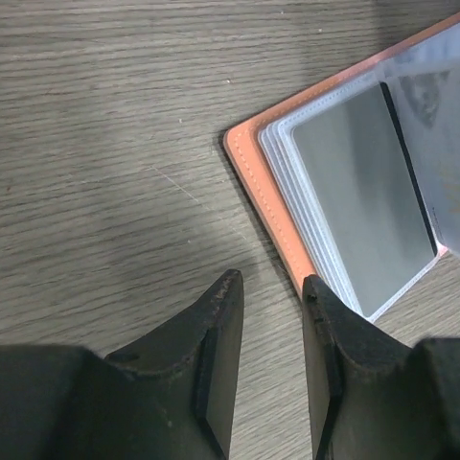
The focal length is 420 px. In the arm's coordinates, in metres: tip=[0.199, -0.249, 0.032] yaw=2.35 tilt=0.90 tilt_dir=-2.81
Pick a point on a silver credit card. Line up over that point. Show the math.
Silver credit card: pixel (356, 197)
Spot straight below the gripper: (248, 273)
Error right in the picture ~ 0.046 m
Error up in the picture ~ 0.029 m
Picture right, in the arm's axes = (cos(yaw), sin(yaw)) = (cos(2.35), sin(2.35)) = (-0.703, 0.711)
Picture up, in the arm's axes = (-sin(yaw), cos(yaw)) = (-0.711, -0.703)
Move = error right * picture right + error up * picture up = 0.046 * (-0.703, 0.711) + 0.029 * (-0.711, -0.703) = (-0.053, 0.012) m
Target = tip + move = (0.199, -0.249) + (-0.053, 0.012) = (0.146, -0.237) m
Length of the move = sqrt((-0.053)**2 + 0.012**2) = 0.054 m
Lined up before moving (within 0.02 m)? 0.054 >= 0.02, so no
